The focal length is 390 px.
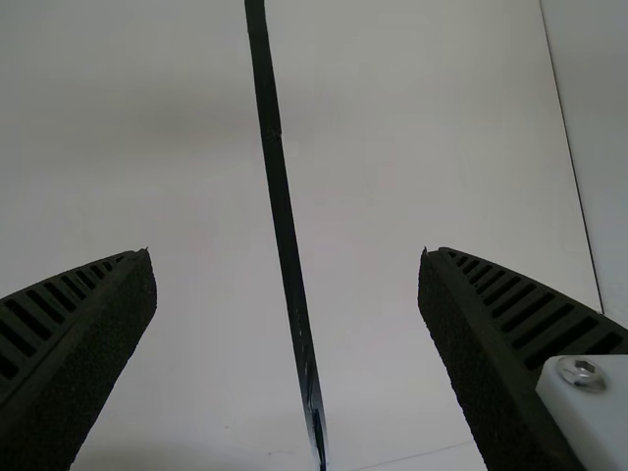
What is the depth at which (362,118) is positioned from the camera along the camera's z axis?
375mm

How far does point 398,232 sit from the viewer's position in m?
0.369

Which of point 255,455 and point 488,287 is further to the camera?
point 255,455

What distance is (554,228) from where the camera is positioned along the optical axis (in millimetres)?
395

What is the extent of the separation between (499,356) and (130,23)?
1.347ft

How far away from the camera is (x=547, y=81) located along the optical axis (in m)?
0.410

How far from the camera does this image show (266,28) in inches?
14.58

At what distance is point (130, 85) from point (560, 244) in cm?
44.7

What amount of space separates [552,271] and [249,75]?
359mm

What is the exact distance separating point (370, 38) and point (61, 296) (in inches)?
15.03

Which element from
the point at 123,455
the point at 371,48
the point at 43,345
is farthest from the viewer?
the point at 371,48

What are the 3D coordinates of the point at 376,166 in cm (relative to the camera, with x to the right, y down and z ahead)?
(5.9, -6.6, 37.2)

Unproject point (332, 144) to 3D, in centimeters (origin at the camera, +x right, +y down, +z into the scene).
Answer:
(1.7, -8.6, 36.8)

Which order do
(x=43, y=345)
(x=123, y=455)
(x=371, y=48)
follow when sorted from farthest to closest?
(x=371, y=48)
(x=123, y=455)
(x=43, y=345)

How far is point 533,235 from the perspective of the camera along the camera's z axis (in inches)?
15.36

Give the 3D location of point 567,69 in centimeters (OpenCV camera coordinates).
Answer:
(26.5, -17.3, 39.9)

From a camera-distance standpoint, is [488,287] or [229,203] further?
[229,203]

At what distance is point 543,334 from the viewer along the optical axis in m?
0.075

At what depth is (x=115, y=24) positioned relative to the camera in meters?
0.350

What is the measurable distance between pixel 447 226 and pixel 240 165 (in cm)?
20.7

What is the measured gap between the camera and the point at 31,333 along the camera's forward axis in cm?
7.6

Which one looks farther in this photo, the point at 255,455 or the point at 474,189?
the point at 474,189

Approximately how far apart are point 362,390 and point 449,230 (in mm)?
173
